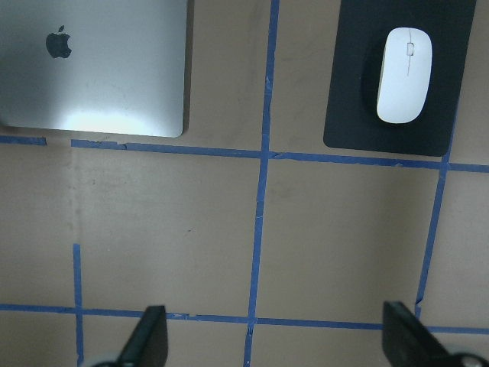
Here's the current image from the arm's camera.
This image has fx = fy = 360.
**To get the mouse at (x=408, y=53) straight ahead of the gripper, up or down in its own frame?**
It's up.

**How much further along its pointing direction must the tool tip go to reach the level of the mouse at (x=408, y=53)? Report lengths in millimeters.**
Looks like 280 mm.

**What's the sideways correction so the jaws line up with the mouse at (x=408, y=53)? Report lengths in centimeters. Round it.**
Should be 18 cm right.

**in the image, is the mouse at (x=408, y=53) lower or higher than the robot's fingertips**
The mouse at (x=408, y=53) is higher in the image.

